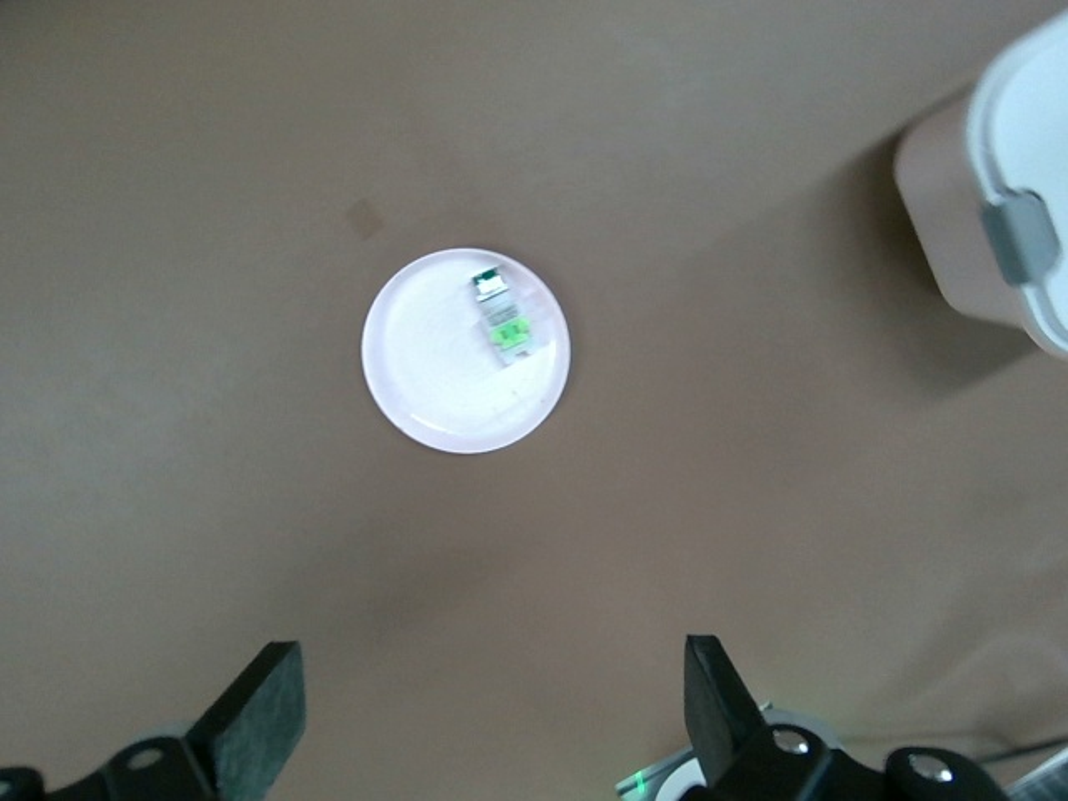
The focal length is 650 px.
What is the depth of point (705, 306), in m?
0.60
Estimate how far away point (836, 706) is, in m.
0.70
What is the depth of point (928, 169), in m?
0.51
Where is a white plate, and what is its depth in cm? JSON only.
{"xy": [453, 392], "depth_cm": 60.2}
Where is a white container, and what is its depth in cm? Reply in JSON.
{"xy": [993, 217], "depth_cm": 44.5}
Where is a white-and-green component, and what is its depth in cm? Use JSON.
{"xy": [501, 316], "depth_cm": 56.4}
